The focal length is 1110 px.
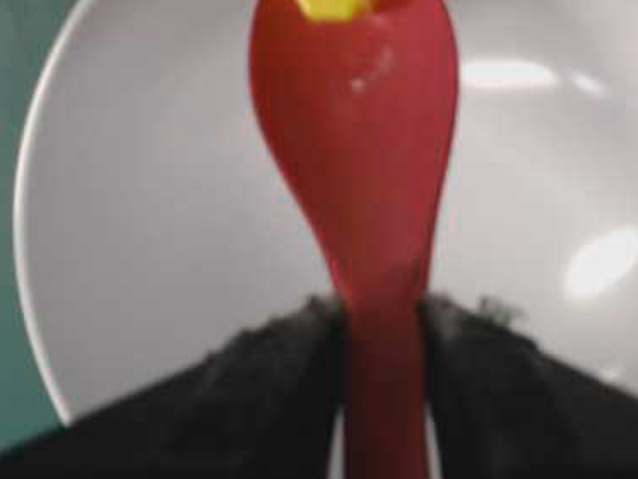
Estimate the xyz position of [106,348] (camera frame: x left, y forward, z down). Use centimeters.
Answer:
(4.3, 23.1, 2.2)

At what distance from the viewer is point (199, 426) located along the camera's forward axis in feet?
0.323

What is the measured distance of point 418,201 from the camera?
0.157m

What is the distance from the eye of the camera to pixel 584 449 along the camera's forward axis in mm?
90

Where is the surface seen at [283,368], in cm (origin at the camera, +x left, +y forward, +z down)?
(0.4, 11.7, 1.4)

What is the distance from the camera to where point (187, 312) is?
246mm

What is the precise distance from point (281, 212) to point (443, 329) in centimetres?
12.5

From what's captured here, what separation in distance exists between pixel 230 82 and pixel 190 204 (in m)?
0.028

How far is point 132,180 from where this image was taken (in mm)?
232

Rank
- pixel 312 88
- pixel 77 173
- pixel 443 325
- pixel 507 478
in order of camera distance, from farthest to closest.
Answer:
pixel 77 173 > pixel 312 88 > pixel 443 325 > pixel 507 478

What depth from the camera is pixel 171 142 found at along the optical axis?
0.235 meters

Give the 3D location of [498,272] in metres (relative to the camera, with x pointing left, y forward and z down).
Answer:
(-0.042, 0.257, 0.008)

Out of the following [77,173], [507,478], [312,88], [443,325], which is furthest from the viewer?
[77,173]

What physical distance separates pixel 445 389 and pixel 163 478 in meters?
0.042

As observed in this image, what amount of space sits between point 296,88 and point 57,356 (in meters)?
0.089

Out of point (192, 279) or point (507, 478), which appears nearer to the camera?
point (507, 478)

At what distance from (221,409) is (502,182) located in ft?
0.518

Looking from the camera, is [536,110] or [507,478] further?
[536,110]

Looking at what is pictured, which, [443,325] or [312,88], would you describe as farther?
[312,88]

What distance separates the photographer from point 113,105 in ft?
0.724

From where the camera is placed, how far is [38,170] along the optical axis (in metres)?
0.214

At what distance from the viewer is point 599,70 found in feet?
0.768

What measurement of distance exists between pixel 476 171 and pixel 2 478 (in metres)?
0.177
